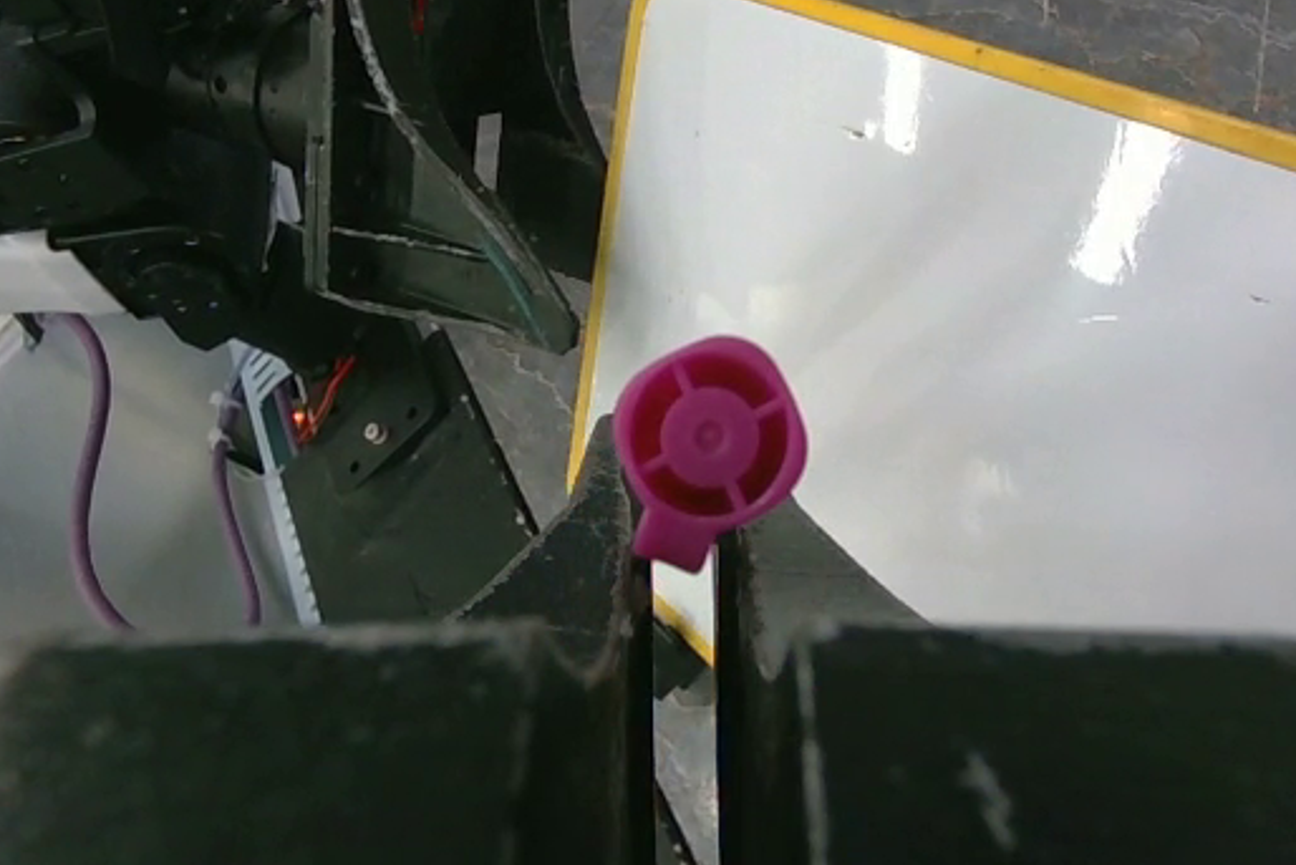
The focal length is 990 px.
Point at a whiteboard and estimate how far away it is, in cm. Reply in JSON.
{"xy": [1128, 374], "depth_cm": 20.5}
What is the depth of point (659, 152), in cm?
30.4
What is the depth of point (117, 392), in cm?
63.8
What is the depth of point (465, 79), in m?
0.327
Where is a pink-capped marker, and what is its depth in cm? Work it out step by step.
Position in the image: (709, 422)
Opposite edges: (693, 344), (728, 530)
Span in pixels = sqrt((728 - 693)^2 + (530 - 344)^2) = 189 px
True span ≈ 1.8 cm
Depth = focal length * true span / span in pixels = 990 * 1.8 / 189 = 9.4 cm
